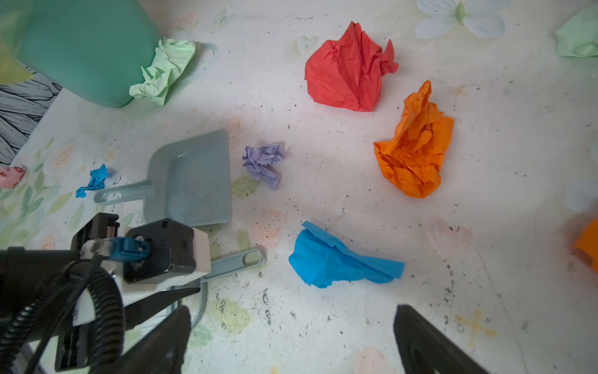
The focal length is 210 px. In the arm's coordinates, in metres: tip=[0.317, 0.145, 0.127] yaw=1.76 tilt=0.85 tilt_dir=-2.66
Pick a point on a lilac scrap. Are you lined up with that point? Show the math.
Lilac scrap: at (260, 157)
Spot straight below the gripper: (329, 295)
Gap right in the image ~ -0.069 m
Gap up in the image ~ 0.139 m
Image right, in the arm's axes = (cos(yaw), sin(yaw)) = (cos(1.76), sin(1.76)) = (-0.188, 0.982)
Image up, in the arm's axes = (-sin(yaw), cos(yaw)) = (-0.982, -0.188)
Move = gap right * image right + gap up * image up = -0.069 * (-0.188, 0.982) + 0.139 * (-0.982, -0.188) = (-0.124, -0.094) m
Target = tip + move = (0.317, 0.145) + (-0.124, -0.094) = (0.193, 0.051) m
Length of the move = sqrt((-0.124)**2 + (-0.094)**2) = 0.156 m
Lined up (within 0.02 m)? 0.156 >= 0.02, so no
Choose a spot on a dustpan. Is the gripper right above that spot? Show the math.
Dustpan: at (183, 191)
Spot straight below the gripper: (329, 295)
Gap right in the image ~ -0.195 m
Gap up in the image ~ 0.123 m
Image right, in the arm's axes = (cos(yaw), sin(yaw)) = (cos(1.76), sin(1.76)) = (-0.188, 0.982)
Image up, in the arm's axes = (-sin(yaw), cos(yaw)) = (-0.982, -0.188)
Move = gap right * image right + gap up * image up = -0.195 * (-0.188, 0.982) + 0.123 * (-0.982, -0.188) = (-0.084, -0.215) m
Target = tip + move = (0.317, 0.145) + (-0.084, -0.215) = (0.233, -0.070) m
Length of the move = sqrt((-0.084)**2 + (-0.215)**2) = 0.231 m
Lined up (within 0.02 m)? 0.231 >= 0.02, so no
